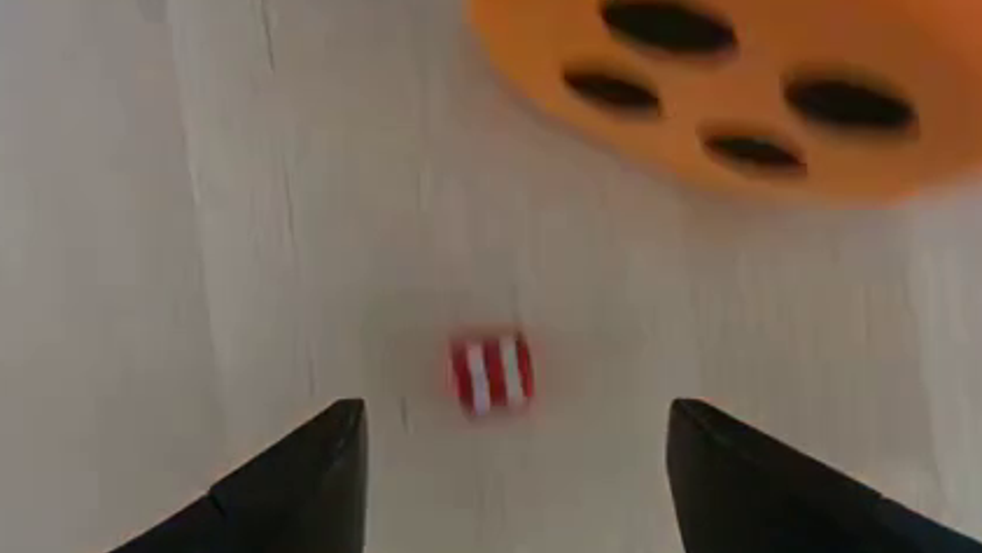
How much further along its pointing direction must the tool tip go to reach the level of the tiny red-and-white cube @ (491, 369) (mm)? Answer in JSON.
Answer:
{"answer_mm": 48}
